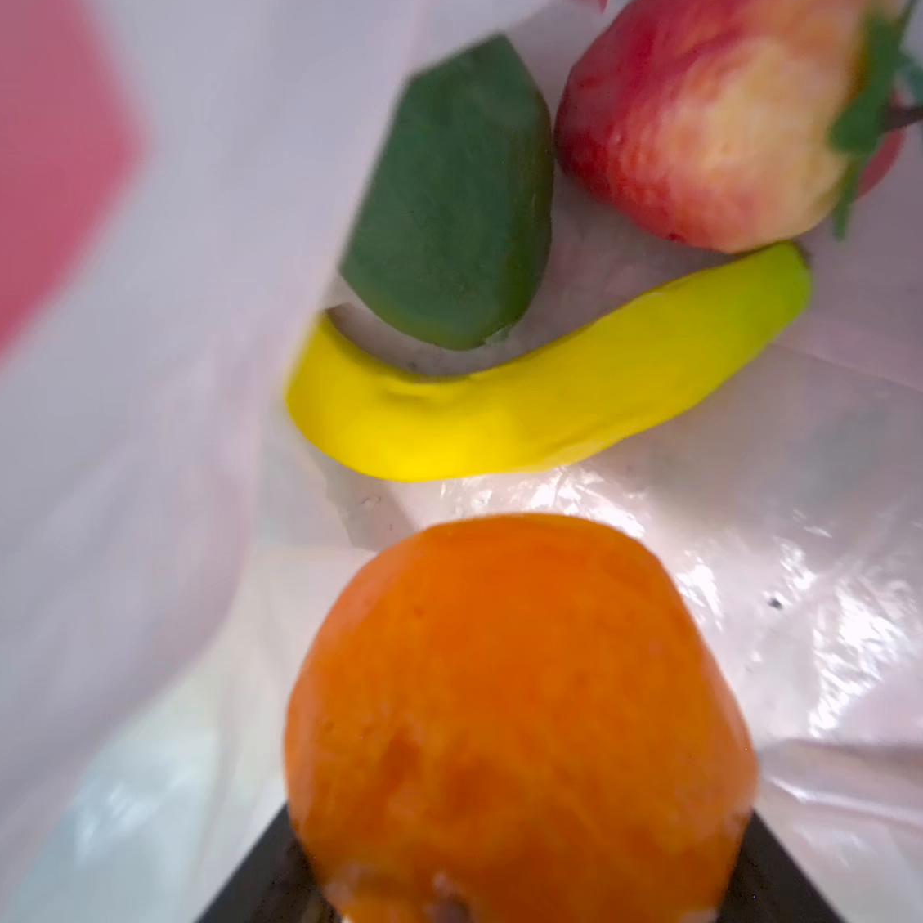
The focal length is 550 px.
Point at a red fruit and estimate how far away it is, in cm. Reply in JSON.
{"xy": [707, 93], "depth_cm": 10.4}
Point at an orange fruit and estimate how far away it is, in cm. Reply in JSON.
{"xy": [571, 727], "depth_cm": 5.9}
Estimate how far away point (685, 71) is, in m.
0.105
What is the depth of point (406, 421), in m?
0.157
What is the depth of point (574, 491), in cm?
17.0
